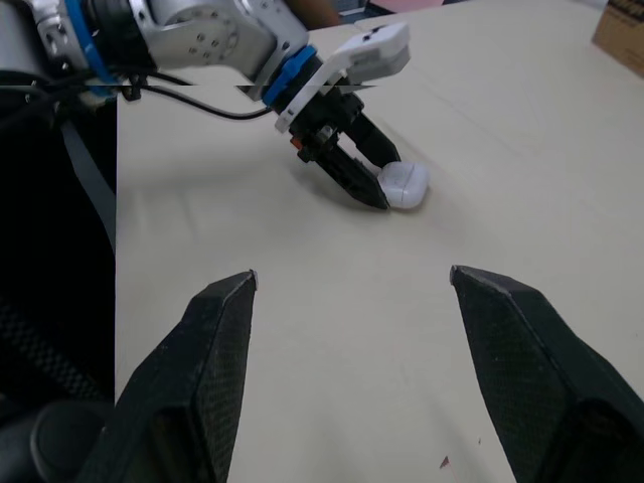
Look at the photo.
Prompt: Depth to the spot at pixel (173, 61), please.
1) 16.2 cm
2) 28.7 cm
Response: 2

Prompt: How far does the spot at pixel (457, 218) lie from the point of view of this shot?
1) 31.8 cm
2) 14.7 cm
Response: 1

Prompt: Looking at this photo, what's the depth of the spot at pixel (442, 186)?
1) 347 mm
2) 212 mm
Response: 1

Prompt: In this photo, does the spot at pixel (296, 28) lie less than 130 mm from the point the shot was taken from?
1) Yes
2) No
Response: 2

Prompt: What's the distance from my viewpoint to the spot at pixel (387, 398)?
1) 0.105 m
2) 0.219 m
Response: 2

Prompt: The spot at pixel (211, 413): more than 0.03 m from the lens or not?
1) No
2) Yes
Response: 2

